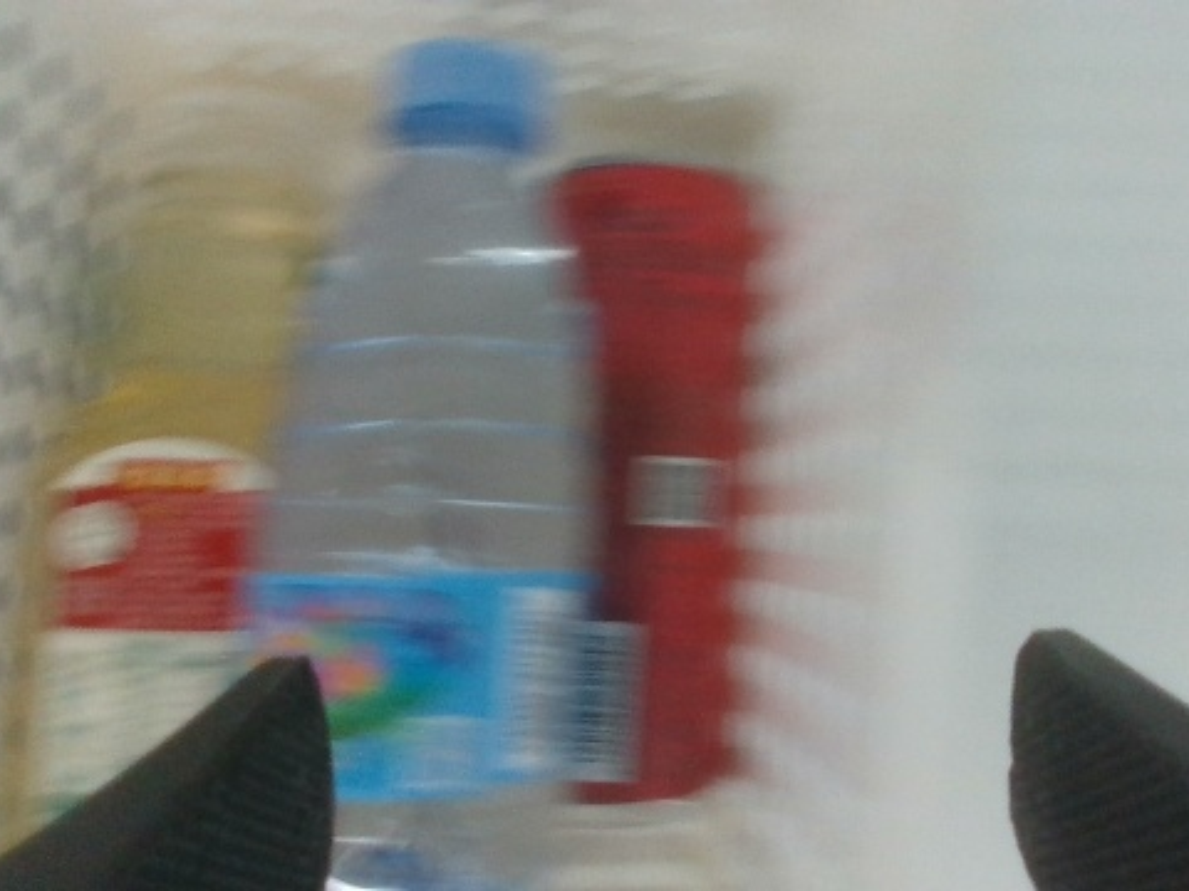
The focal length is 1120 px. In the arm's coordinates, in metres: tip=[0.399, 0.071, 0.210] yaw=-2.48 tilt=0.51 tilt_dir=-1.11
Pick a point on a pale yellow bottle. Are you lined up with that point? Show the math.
Pale yellow bottle: pixel (162, 471)
Spot straight below the gripper: (599, 664)
Offset right in the picture ~ -0.089 m
Offset up in the picture ~ 0.043 m
Picture right, in the arm's axes = (cos(yaw), sin(yaw)) = (cos(-2.48), sin(-2.48)) = (-0.789, -0.614)
Picture up, in the arm's axes = (-sin(yaw), cos(yaw)) = (0.614, -0.789)
Move = offset right * picture right + offset up * picture up = -0.089 * (-0.789, -0.614) + 0.043 * (0.614, -0.789) = (0.097, 0.021) m
New position = tip + move = (0.399, 0.071) + (0.097, 0.021) = (0.496, 0.092) m
Length of the move = sqrt(0.097**2 + 0.021**2) = 0.099 m
Lined up (within 0.02 m)? 0.099 >= 0.02, so no
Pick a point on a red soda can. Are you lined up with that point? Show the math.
Red soda can: pixel (667, 471)
Spot straight below the gripper: (599, 664)
Offset right in the picture ~ 0.017 m
Offset up in the picture ~ 0.045 m
Picture right, in the arm's axes = (cos(yaw), sin(yaw)) = (cos(-2.48), sin(-2.48)) = (-0.789, -0.614)
Picture up, in the arm's axes = (-sin(yaw), cos(yaw)) = (0.614, -0.789)
Move = offset right * picture right + offset up * picture up = 0.017 * (-0.789, -0.614) + 0.045 * (0.614, -0.789) = (0.014, -0.046) m
New position = tip + move = (0.399, 0.071) + (0.014, -0.046) = (0.413, 0.025) m
Length of the move = sqrt(0.014**2 + (-0.046)**2) = 0.048 m
Lined up (within 0.02 m)? 0.048 >= 0.02, so no
